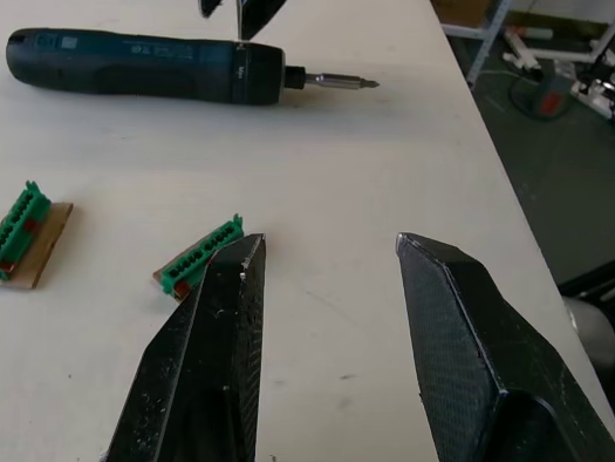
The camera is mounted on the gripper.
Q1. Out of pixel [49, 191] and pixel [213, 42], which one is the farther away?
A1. Pixel [213, 42]

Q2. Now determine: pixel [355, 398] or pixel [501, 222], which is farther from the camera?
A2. Pixel [501, 222]

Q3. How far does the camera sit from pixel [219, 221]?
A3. Roughly 0.246 metres

